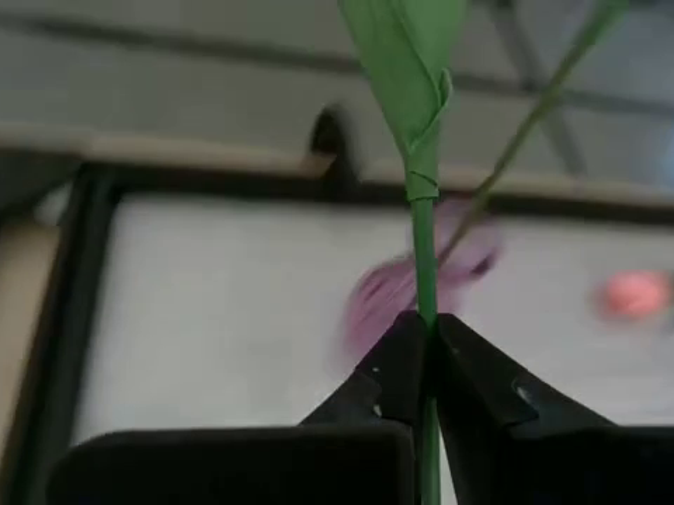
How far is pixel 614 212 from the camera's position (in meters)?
0.393

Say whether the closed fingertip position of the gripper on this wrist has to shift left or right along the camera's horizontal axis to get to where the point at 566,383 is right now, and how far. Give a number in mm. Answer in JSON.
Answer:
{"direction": "right", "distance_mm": 138}

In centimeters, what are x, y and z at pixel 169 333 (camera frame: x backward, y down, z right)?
(-26.8, 4.6, -9.4)

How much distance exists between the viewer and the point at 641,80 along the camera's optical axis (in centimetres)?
218.6

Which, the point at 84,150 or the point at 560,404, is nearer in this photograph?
the point at 560,404

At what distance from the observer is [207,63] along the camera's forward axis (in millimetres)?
1721

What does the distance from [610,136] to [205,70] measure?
5.448 ft

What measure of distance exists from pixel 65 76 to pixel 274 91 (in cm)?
65.8

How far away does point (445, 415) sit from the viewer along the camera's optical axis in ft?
0.277

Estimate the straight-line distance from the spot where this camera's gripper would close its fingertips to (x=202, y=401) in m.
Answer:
0.181

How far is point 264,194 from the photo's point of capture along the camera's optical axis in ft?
1.076

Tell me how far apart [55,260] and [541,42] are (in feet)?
8.497

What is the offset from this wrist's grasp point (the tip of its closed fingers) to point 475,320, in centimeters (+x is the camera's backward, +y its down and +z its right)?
(-20.6, 2.8, 7.6)

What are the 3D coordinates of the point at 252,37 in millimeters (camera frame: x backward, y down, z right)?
(-1861, -860, -333)

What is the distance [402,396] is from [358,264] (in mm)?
256

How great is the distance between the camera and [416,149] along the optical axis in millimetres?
93

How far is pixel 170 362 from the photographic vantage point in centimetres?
25.9

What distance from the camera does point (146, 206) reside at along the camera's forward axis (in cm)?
31.0

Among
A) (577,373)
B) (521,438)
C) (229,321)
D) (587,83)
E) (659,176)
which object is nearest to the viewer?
(521,438)

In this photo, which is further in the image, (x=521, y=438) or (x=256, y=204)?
(x=256, y=204)

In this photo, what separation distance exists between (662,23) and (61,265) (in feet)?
11.657

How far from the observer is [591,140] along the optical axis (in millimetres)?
1796

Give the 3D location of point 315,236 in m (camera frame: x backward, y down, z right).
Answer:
(-0.326, -0.011, -0.014)

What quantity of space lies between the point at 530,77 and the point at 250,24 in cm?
124.9

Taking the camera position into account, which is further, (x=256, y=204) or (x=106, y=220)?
(x=256, y=204)

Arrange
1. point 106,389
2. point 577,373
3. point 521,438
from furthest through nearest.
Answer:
point 577,373 > point 106,389 > point 521,438

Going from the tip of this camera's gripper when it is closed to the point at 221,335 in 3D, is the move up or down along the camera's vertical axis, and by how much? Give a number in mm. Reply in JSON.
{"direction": "down", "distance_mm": 29}
